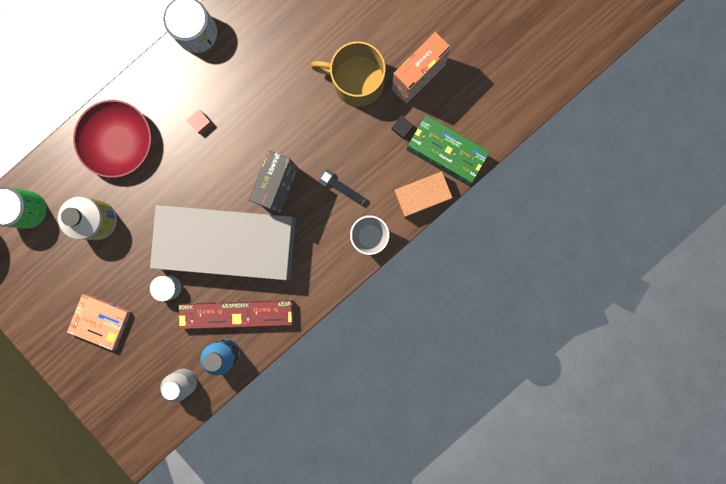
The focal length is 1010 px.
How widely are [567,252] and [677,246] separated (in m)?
0.283

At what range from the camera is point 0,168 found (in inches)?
103.62

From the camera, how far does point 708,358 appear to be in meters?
2.602

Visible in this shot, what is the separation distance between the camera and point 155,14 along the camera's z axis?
2.632 meters

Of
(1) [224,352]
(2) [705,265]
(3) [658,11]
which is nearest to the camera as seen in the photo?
(1) [224,352]

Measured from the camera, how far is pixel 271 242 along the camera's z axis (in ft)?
5.589

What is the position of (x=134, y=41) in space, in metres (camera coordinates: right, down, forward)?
(-0.592, -0.521, 2.632)

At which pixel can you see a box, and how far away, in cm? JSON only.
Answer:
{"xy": [222, 242], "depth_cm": 170.5}

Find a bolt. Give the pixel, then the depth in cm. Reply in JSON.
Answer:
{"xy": [339, 186], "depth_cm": 176.7}

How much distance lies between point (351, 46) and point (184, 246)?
0.436 meters

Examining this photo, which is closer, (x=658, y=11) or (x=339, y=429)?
(x=658, y=11)

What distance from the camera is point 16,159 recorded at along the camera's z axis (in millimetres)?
2632

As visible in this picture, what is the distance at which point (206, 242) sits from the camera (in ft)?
5.594

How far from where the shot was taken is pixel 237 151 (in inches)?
70.39

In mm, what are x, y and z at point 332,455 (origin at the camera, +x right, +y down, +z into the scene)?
(-79, 550, 2611)

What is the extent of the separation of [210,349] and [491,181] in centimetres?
116.0

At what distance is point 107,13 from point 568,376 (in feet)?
4.972

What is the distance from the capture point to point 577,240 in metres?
2.610

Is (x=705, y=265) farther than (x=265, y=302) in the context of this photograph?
Yes
